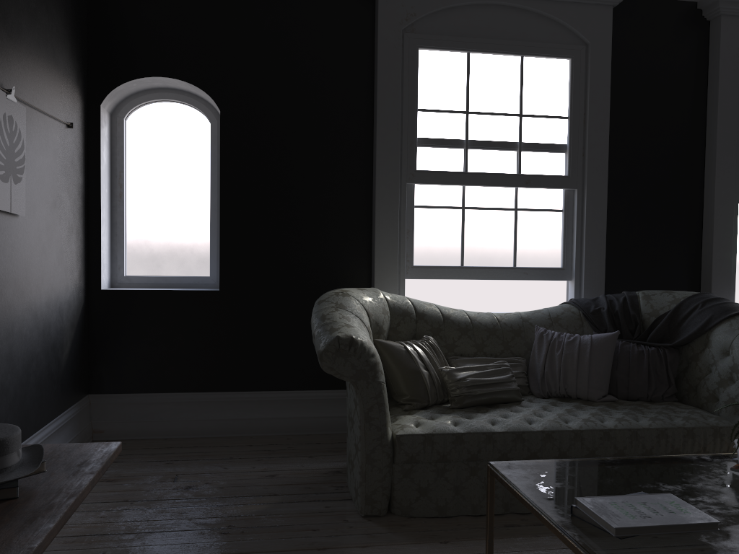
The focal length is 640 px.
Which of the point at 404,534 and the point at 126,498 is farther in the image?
the point at 126,498

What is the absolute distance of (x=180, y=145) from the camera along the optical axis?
4.95 metres

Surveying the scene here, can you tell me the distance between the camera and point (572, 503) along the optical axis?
6.47 ft

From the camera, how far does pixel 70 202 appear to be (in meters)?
4.15

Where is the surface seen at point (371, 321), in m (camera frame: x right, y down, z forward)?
(0.01, 0.19, 3.89)

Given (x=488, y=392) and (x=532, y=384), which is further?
(x=532, y=384)

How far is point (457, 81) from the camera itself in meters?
4.84

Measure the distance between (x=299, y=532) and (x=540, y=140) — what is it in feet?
11.3

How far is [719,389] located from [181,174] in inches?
158

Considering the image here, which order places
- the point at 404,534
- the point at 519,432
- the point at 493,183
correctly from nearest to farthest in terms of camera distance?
the point at 404,534
the point at 519,432
the point at 493,183

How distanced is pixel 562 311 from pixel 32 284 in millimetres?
3368

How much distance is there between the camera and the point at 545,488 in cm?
210

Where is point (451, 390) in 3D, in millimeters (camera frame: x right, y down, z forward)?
(485, 597, 3786)

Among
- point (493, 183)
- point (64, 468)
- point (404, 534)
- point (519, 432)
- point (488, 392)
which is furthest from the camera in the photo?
point (493, 183)

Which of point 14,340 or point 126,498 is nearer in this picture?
point 14,340

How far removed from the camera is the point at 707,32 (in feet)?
17.2

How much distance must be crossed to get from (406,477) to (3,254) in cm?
229

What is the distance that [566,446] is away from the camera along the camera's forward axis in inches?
134

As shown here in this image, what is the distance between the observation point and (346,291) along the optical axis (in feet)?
13.0

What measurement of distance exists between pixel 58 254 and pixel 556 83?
379cm

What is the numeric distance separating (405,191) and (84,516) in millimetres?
2977

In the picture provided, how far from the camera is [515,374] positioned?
413 cm

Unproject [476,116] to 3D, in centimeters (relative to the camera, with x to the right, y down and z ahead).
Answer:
(82, -132, 488)
